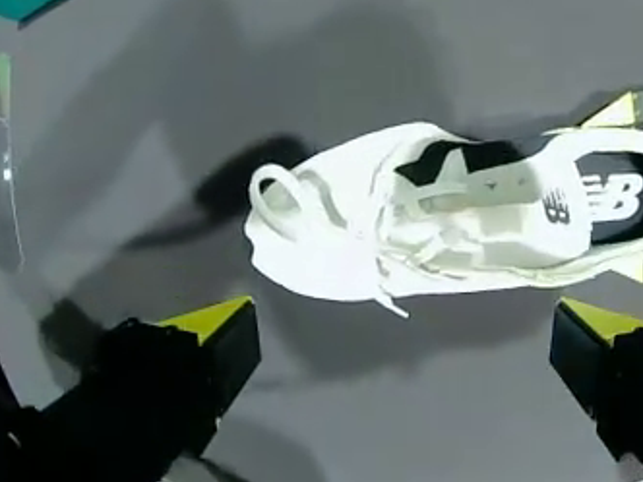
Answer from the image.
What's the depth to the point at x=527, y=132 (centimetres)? The camera is 24.9 centimetres from the point at x=527, y=132.
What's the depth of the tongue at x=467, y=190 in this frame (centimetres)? Its depth is about 18.6 centimetres.
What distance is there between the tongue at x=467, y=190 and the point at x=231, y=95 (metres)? Approximately 0.205 metres.
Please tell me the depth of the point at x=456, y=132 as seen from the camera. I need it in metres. The camera is 0.263 metres from the point at x=456, y=132.
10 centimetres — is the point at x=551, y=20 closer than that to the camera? No
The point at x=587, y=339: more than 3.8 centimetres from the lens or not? Yes
